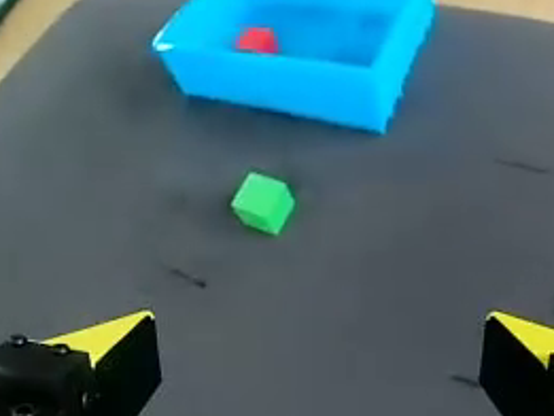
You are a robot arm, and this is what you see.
For a two-finger grasp, how wide is the green cube, in meters? Number only.
Answer: 0.040
Pick the farther one: the green cube or the blue plastic box.
Answer: blue plastic box
